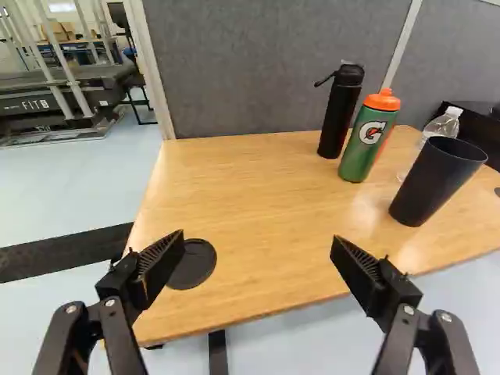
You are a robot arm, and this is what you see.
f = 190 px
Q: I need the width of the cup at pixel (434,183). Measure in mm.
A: 87
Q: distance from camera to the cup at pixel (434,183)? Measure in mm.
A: 321
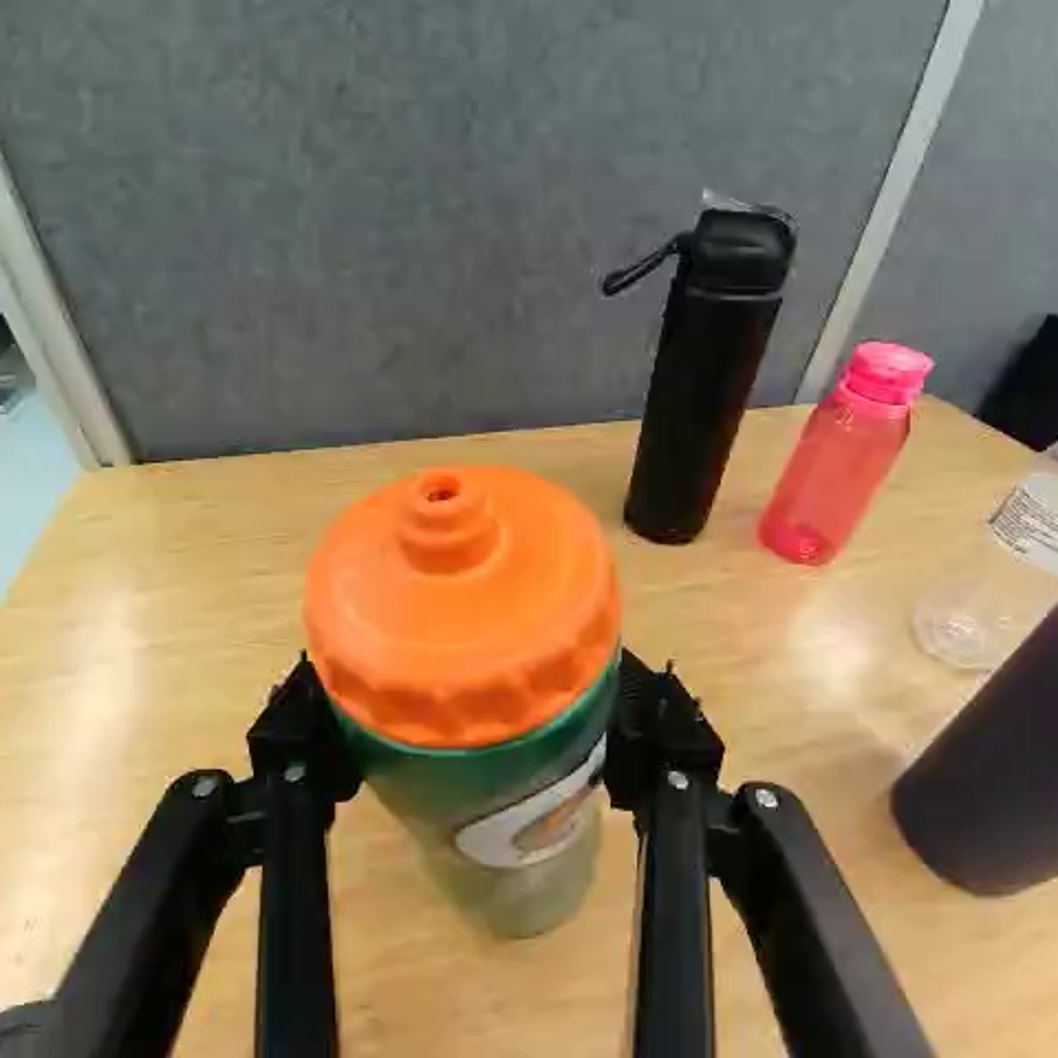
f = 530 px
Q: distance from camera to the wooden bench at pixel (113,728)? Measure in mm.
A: 319
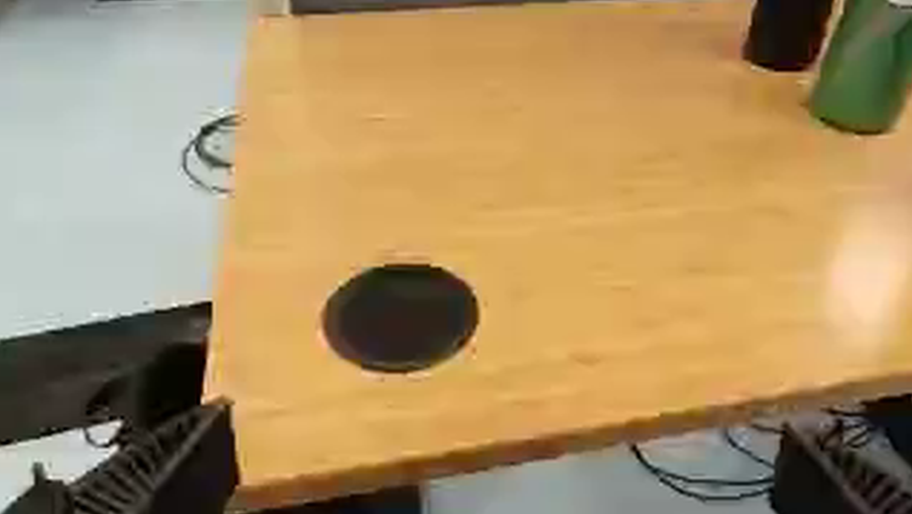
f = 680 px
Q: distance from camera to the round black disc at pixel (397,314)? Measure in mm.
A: 414
